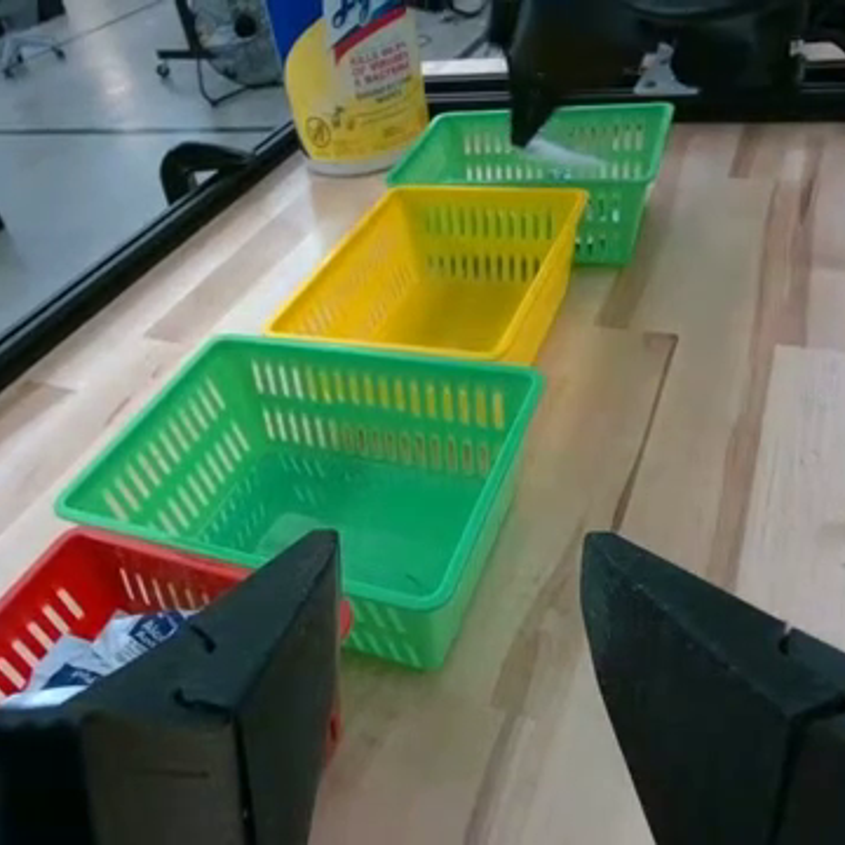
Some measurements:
Operator: Compute the left/right, up/down and forward/back components of the move to the red plastic bin at (102, 573), in the hand frame. Use m.
Robot: 0.111 metres to the left, then 0.081 metres down, then 0.132 metres forward
Operator: the depth at the yellow bin at (442, 280), in m?
Robot: 0.444 metres
